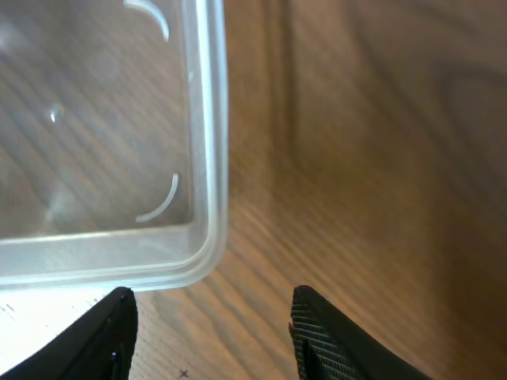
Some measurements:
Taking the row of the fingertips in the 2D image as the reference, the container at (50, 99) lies above it.
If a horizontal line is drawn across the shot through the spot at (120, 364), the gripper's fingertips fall above it.
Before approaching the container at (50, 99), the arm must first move 0.103 meters to the left and 0.032 meters up.
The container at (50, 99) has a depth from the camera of 0.221 meters.
